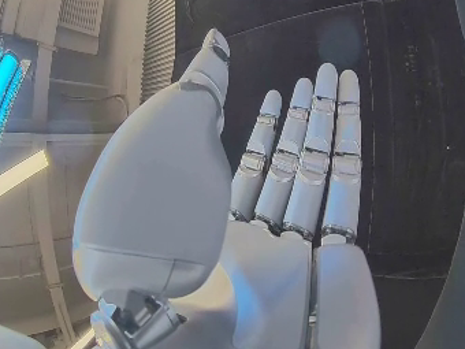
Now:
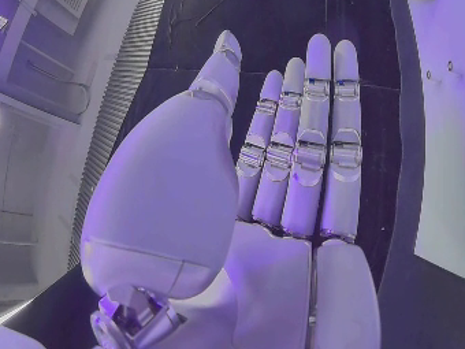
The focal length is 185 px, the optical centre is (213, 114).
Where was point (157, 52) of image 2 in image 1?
[182, 35]
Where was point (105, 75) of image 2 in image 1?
[138, 77]
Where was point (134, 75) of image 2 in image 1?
[165, 67]
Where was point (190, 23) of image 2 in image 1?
out of view
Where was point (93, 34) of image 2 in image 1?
[116, 44]
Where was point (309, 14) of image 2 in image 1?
out of view
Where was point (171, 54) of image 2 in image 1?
[197, 30]
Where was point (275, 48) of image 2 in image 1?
out of view
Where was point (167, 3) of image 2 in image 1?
out of view
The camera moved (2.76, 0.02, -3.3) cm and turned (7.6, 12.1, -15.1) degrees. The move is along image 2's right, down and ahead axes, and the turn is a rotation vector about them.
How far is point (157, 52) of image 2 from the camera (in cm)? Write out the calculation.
Same point in image 1: (182, 35)
Lens distortion: too large to triangulate
Depth ~ 112.9 cm
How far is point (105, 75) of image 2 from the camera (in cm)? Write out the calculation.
Same point in image 1: (138, 77)
Lens distortion: too large to triangulate
Depth ~ 134.8 cm
